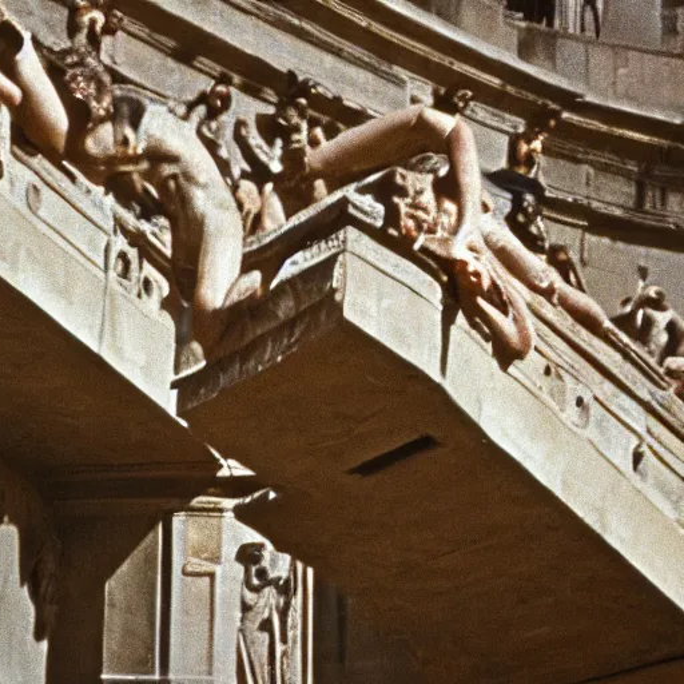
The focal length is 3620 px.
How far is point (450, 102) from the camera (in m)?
23.328
